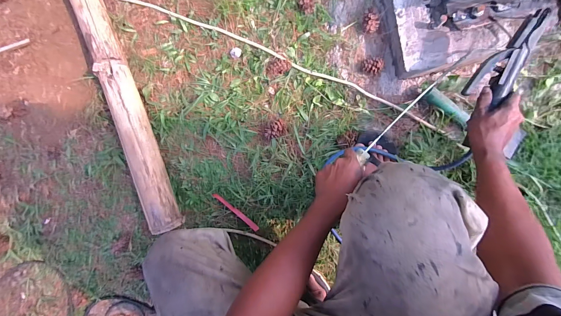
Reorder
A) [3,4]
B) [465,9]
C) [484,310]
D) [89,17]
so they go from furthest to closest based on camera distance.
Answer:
[3,4]
[89,17]
[465,9]
[484,310]

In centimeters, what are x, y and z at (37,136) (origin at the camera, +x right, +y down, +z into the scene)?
(-72.1, -6.4, 77.6)

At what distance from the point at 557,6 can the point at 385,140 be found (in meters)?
0.527

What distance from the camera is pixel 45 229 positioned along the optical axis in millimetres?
789

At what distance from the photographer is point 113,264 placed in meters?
0.769

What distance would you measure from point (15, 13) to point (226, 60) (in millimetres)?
640

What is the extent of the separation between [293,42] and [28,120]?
32.37 inches

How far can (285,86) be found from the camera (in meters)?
0.713

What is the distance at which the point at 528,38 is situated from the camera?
0.496m

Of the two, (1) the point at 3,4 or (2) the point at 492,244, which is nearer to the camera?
(2) the point at 492,244

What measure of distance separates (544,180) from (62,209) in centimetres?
132.3

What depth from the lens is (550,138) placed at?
65.2cm

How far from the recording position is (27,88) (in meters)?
0.784

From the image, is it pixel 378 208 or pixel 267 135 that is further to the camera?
pixel 267 135

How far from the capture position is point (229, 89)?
728 mm

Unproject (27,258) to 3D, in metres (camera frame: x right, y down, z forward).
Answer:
(-0.765, 0.305, 0.790)

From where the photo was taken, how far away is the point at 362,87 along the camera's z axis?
70.5 centimetres

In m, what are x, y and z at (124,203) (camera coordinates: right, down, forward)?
(-0.459, 0.134, 0.771)

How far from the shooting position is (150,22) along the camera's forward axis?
0.731m

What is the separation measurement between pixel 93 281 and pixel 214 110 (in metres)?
0.623

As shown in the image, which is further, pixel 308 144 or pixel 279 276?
pixel 308 144

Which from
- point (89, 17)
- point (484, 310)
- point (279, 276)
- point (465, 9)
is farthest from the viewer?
point (89, 17)

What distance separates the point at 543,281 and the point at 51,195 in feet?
3.686
